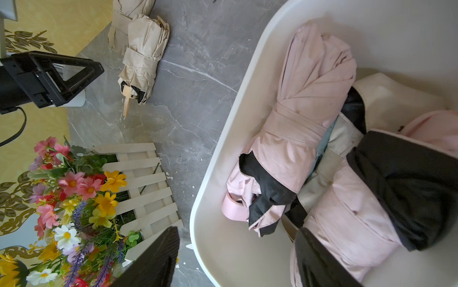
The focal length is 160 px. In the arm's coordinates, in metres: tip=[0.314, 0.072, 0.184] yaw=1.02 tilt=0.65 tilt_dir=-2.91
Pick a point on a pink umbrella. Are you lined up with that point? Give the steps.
Pink umbrella: at (268, 176)
Going straight down, the gripper lands at: (266, 201)
Error right in the picture ≈ 0.003 m
Error up in the picture ≈ 0.023 m
Picture right, in the arm's axes = (cos(yaw), sin(yaw)) = (cos(1.02), sin(1.02)) = (0.523, 0.852)
Picture up, in the arm's axes = (-sin(yaw), cos(yaw)) = (-0.852, 0.523)
Move = error right × picture right + error up × picture up = 0.003 × (0.523, 0.852) + 0.023 × (-0.852, 0.523) = (-0.018, 0.015) m
Target = tip + move = (0.314, 0.072) + (-0.018, 0.015) = (0.296, 0.087) m
Length of the move = √((-0.018)² + 0.015²) = 0.023 m
Lined up (within 0.02 m)? 0.023 ≥ 0.02, so no
